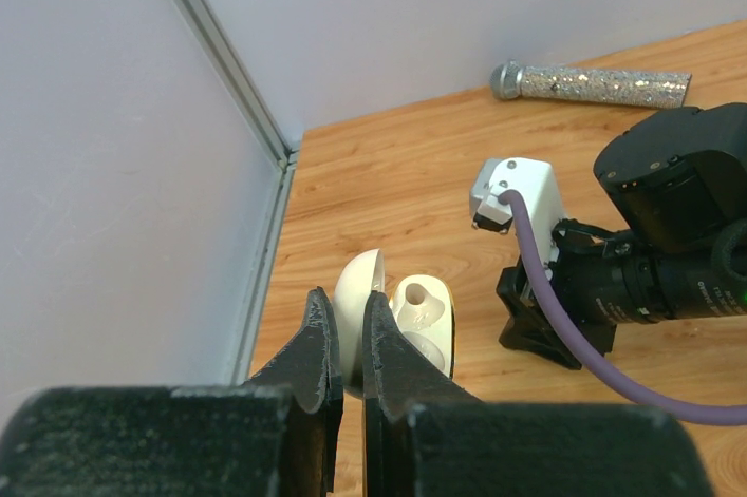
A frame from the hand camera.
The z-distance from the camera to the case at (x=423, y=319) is 15.9 centimeters.
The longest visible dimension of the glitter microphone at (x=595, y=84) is 22.6 centimeters.
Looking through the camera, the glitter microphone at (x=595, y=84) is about 55.0 centimeters away.
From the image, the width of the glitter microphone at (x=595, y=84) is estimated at 4.0 centimeters.
